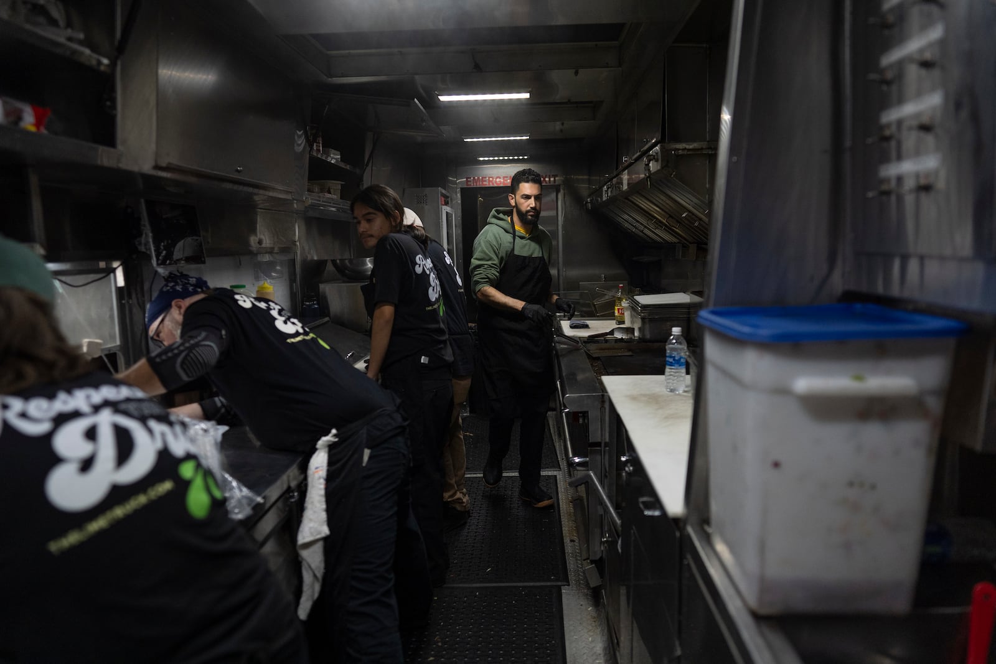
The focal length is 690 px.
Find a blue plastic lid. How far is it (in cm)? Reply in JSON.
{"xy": [824, 323], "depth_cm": 97.4}
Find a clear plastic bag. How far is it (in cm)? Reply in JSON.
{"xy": [214, 464], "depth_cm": 143.8}
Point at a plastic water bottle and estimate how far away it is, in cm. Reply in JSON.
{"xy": [675, 363], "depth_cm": 192.0}
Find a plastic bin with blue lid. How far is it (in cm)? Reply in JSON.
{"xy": [824, 450], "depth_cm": 91.0}
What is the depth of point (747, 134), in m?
1.099
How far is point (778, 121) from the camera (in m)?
1.110
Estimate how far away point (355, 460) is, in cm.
167.2
